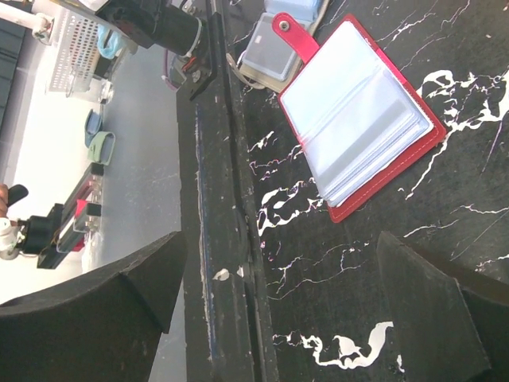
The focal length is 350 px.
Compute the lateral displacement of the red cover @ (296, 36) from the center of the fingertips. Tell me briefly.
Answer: Roughly 15 millimetres to the right for the red cover @ (296, 36).
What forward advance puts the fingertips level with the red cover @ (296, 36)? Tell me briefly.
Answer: That'd be 246 millimetres.
